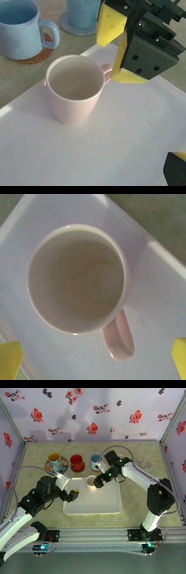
How far sideways must you move the gripper to be aligned with the pale pink cup at x=74, y=87?
0.6 cm right.
Along the direction of approach, how far does the pale pink cup at x=74, y=87 lie ahead of the tips?
Approximately 22.5 cm.
